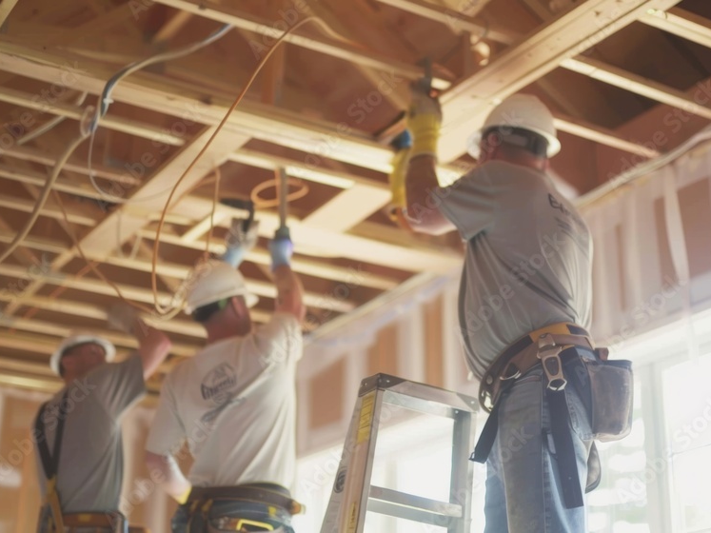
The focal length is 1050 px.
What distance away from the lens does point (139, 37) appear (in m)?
4.91

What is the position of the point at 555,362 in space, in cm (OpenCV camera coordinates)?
(50, 24, 264)

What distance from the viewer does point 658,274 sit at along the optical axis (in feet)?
13.0

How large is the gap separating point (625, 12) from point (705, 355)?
1.32 m

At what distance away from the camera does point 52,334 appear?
20.8 ft

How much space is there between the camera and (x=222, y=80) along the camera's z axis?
4.72m

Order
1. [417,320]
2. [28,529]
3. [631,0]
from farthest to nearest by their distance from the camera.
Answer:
[28,529] → [417,320] → [631,0]

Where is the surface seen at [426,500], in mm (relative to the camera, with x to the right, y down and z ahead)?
(194, 634, 2854)

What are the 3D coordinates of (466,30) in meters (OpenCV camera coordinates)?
(0.39, -0.82, 3.67)

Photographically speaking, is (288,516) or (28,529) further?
(28,529)

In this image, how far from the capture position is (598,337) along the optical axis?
4.15m

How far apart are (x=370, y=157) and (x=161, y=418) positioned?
4.30 feet

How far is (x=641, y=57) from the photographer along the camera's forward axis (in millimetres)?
4428

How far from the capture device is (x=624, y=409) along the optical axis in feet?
8.70

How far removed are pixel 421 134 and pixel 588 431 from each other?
1294mm

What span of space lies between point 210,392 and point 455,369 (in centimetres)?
148

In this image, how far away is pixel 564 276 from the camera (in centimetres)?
290

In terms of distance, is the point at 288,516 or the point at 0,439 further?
the point at 0,439

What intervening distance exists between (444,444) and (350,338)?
3.51ft

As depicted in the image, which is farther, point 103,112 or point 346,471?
point 103,112

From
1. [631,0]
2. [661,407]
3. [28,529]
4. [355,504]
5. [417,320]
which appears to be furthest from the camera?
[28,529]

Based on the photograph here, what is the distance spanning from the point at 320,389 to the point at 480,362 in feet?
10.9

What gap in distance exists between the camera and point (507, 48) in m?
3.63
